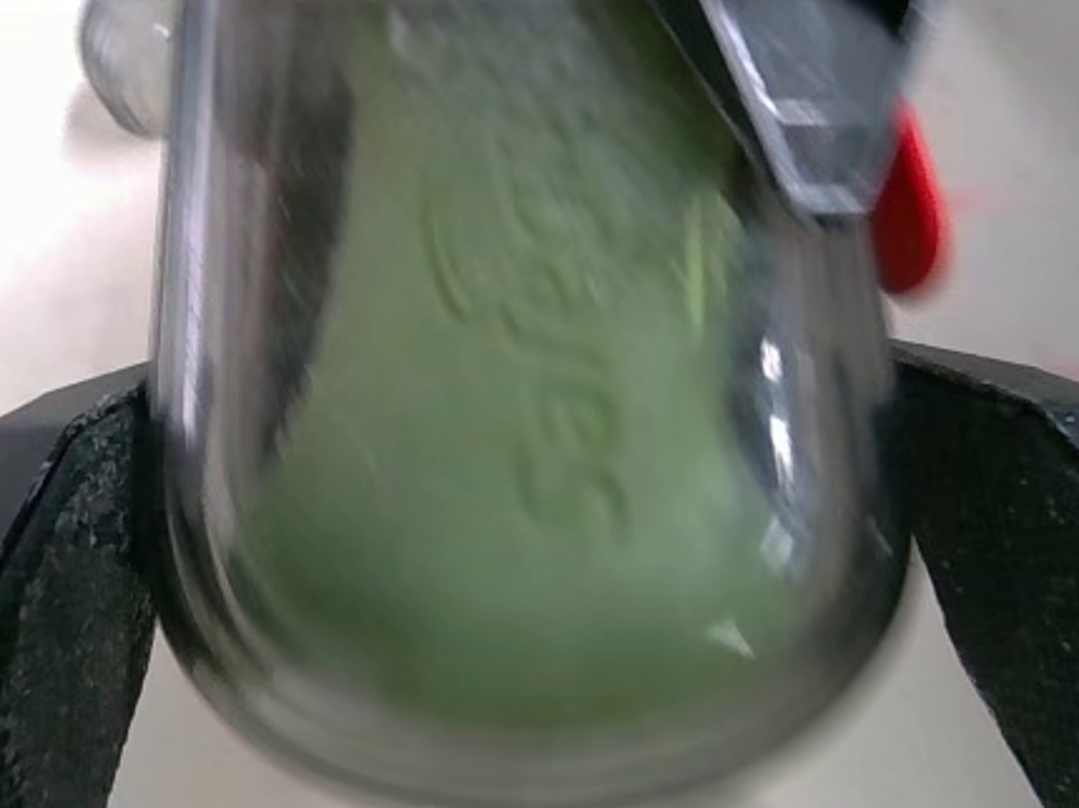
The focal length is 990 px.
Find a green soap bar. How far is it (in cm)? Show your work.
Position in the image: (503, 523)
Opposite edges: (497, 9), (516, 727)
Span in the image = √((516 − 497)² + (727 − 9)²) = 718 px
Real span ≈ 5.6 cm
Depth = focal length × real span / span in the image = 990 × 5.6 / 718 = 7.7 cm
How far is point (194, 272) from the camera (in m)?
0.084
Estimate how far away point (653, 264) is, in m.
0.079
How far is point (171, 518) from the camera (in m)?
0.081
